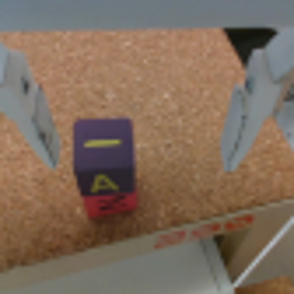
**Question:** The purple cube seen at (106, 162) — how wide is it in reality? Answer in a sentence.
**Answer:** The estimated width of the purple cube seen at (106, 162) is 1.3 inches.

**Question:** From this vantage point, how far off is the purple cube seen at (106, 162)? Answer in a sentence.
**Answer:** The z-distance from the camera to the purple cube seen at (106, 162) is 7.9 inches.

